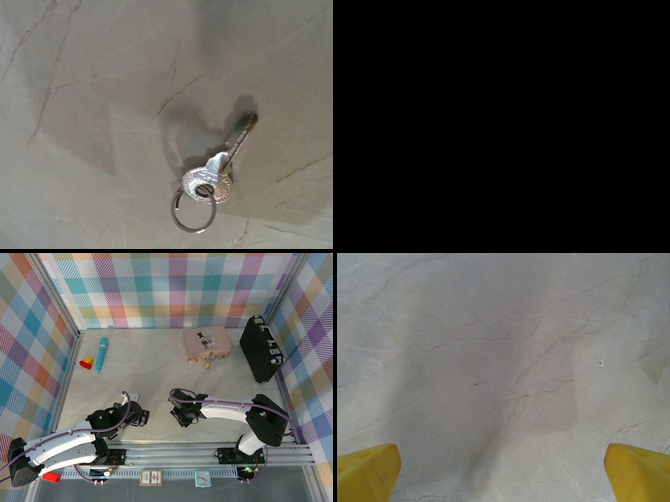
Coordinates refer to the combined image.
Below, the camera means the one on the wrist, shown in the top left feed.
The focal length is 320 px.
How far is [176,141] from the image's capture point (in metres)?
0.095

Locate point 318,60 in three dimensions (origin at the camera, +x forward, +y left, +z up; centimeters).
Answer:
(7.2, -3.4, 1.4)

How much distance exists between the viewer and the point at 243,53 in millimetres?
76

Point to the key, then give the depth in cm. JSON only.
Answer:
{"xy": [220, 166], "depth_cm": 9.4}

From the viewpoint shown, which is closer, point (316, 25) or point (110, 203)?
point (316, 25)

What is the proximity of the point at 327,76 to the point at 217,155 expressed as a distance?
0.115 ft

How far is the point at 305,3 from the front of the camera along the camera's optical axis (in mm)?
67

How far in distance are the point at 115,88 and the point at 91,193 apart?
1.86 inches

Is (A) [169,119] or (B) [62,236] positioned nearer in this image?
(A) [169,119]

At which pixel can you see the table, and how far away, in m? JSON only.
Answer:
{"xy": [13, 107], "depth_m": 0.108}

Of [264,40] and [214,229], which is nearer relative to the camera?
[264,40]

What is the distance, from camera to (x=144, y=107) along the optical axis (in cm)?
9.2

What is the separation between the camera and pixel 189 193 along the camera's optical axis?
0.102 meters

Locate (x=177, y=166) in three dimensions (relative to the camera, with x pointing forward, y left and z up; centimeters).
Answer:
(9.9, -0.3, -1.3)

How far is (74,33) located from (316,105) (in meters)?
0.064

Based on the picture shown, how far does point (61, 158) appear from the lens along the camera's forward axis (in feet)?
0.373

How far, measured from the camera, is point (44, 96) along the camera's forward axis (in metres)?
0.101

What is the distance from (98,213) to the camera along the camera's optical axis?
123 millimetres
